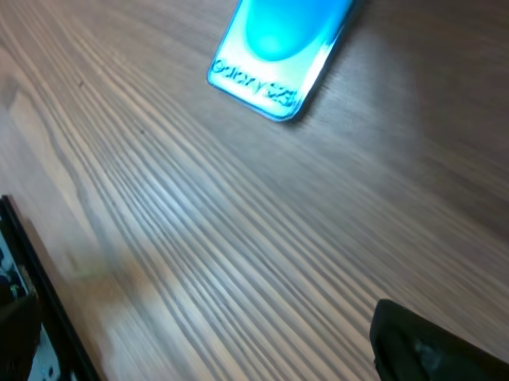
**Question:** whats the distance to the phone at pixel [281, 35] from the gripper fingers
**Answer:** The fingertips are 15.9 cm from the phone at pixel [281, 35].

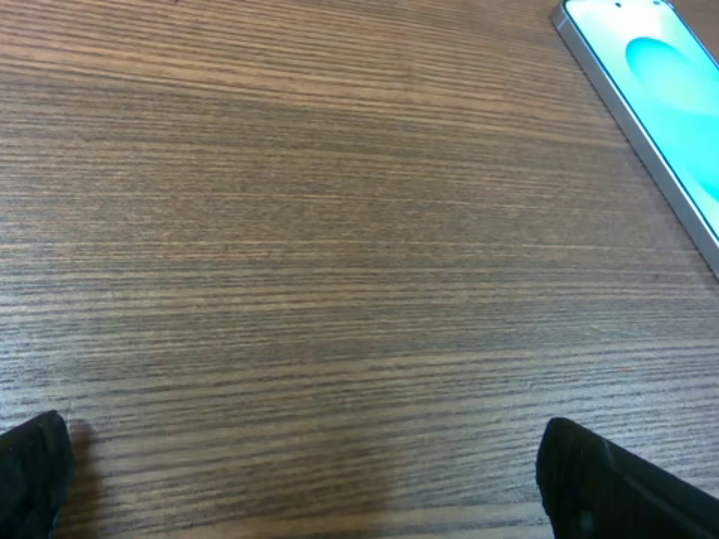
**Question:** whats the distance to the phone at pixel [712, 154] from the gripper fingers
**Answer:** The fingertips are 20.4 cm from the phone at pixel [712, 154].

